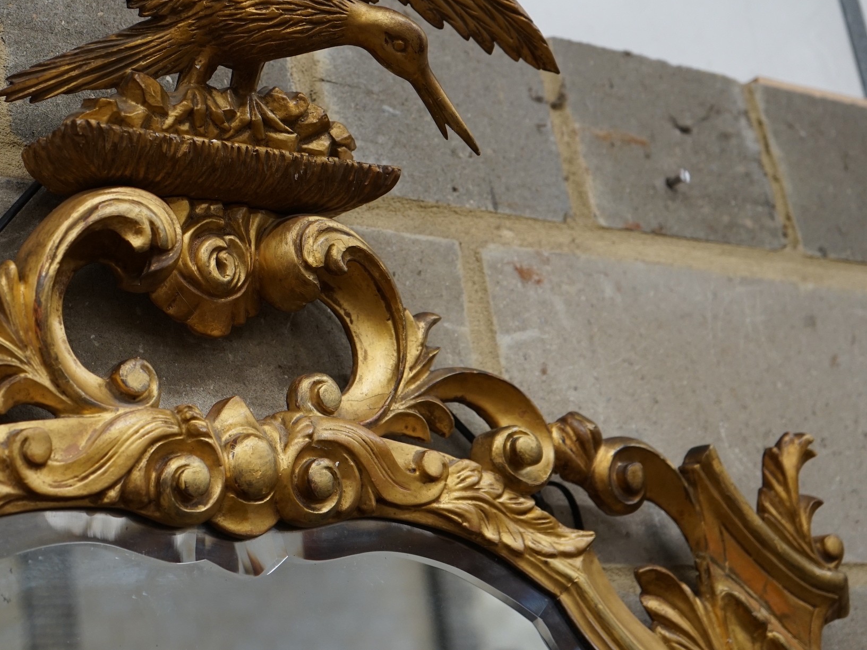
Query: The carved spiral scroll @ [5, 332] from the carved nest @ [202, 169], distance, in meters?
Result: 0.19
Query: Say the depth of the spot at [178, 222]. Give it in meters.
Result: 1.54
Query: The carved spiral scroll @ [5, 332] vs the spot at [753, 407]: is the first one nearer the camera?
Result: Yep
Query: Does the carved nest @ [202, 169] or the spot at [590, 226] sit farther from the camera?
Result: spot at [590, 226]
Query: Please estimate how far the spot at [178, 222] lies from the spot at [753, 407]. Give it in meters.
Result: 0.61
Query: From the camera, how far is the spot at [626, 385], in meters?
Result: 1.81
